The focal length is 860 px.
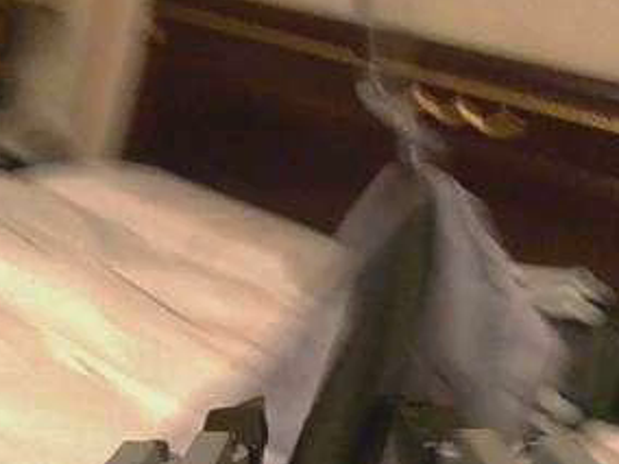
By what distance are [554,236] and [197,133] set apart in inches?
40.06

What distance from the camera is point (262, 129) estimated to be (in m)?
2.241

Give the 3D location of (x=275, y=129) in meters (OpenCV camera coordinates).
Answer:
(-0.089, -0.266, 2.220)

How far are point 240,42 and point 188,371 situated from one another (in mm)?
1397

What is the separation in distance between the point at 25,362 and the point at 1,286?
0.238 metres

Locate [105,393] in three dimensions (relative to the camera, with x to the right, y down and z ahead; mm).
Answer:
(-239, 189, 999)

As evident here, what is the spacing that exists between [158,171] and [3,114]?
77.4 cm

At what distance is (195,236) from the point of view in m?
1.864

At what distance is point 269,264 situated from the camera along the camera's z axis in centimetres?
176.7

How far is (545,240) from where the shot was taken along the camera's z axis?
1.850 meters

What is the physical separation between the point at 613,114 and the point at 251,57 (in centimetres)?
94.1

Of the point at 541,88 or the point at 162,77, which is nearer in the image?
the point at 541,88

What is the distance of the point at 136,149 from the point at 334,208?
2.237 ft

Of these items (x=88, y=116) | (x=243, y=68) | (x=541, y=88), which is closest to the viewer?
(x=541, y=88)

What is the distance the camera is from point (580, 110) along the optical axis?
1.807 meters

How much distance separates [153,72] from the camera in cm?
244.4

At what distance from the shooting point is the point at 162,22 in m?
2.419

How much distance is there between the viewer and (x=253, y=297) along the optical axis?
133.4 cm

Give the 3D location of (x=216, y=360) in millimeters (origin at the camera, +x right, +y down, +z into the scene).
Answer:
(-117, 162, 1081)

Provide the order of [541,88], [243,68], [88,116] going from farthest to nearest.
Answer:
[88,116]
[243,68]
[541,88]

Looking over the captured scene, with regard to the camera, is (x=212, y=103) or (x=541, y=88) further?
(x=212, y=103)

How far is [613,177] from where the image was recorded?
1776 mm
